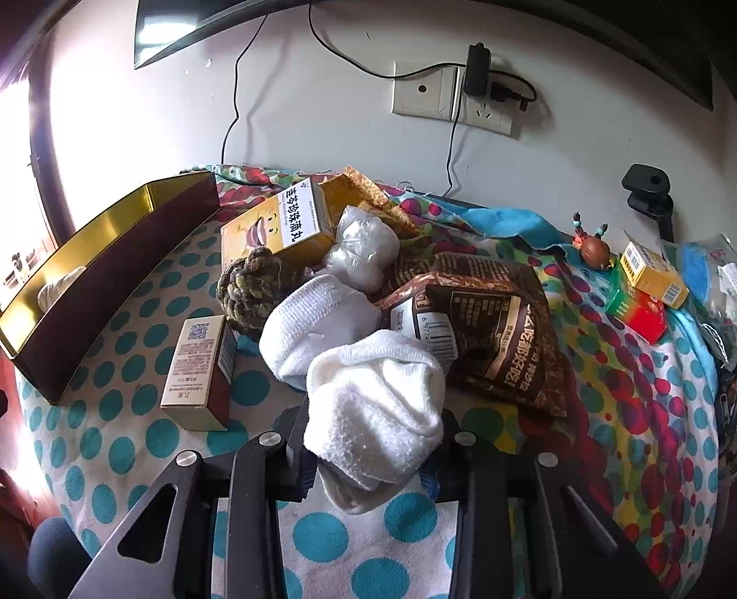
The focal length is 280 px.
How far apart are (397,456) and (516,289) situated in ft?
0.406

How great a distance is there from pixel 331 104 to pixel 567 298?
414mm

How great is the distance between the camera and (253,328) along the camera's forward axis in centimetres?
14.7

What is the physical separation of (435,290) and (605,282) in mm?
278

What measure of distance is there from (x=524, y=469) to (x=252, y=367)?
153mm

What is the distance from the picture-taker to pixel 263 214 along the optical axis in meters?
0.189

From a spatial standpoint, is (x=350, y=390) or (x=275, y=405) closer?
(x=350, y=390)

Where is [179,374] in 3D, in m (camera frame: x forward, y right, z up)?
(0.121, -0.097, -0.032)

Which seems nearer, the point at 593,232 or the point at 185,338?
the point at 185,338

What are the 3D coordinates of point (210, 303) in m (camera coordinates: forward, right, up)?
(0.203, -0.125, 0.006)

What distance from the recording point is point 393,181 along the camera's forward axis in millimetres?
411

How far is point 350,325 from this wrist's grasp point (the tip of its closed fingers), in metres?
0.031

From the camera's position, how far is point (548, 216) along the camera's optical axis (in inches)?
13.94

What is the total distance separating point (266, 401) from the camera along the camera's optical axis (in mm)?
147

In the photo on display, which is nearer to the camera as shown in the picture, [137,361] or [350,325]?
[350,325]

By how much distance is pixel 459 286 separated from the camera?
0.148 meters

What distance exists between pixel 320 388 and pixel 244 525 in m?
0.044

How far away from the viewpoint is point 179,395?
0.370 feet

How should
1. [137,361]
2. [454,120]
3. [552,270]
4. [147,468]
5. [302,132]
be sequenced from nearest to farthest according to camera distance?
[147,468]
[137,361]
[552,270]
[454,120]
[302,132]

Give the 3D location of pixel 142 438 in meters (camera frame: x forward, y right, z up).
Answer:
(0.116, -0.133, -0.075)

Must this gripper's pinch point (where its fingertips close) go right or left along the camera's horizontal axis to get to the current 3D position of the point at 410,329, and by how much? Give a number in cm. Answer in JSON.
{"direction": "right", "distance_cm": 2.0}

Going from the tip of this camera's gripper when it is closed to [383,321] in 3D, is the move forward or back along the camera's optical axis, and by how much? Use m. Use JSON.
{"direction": "forward", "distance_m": 0.021}

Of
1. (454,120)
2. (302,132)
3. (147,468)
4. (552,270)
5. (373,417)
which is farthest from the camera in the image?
(302,132)

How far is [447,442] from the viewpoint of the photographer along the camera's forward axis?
0.078 metres

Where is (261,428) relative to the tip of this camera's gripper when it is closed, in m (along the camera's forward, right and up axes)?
(0.005, -0.057, -0.025)

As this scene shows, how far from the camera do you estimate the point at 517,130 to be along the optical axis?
295 millimetres

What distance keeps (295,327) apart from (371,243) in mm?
71
